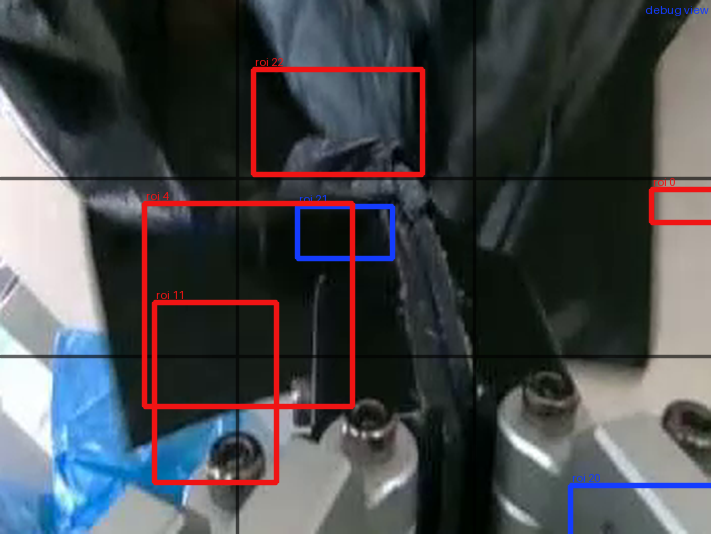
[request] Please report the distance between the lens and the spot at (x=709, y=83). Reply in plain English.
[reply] 0.369m from the camera.
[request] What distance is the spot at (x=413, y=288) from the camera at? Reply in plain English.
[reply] It's roughly 0.122m from the lens.
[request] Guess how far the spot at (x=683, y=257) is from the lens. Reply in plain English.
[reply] About 0.431m.
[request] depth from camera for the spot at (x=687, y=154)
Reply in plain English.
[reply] Approximately 0.394m.
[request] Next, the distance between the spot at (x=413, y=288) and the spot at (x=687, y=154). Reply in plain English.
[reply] Roughly 0.334m.
